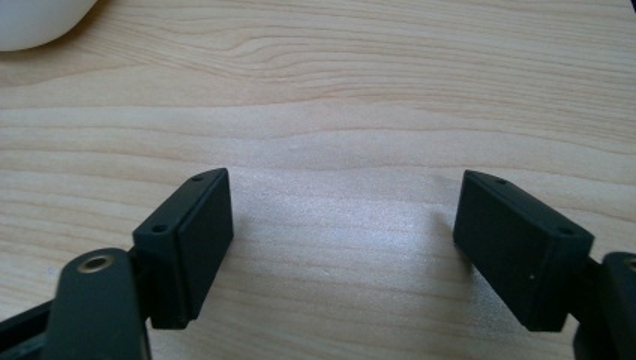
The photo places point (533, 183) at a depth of 114 mm.
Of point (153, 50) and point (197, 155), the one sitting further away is point (153, 50).
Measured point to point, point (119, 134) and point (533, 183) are 151 mm apart.
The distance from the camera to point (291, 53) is 141 mm.
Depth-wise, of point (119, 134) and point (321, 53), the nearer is point (119, 134).
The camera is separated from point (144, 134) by 121 mm.
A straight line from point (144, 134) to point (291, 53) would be 68 mm long.
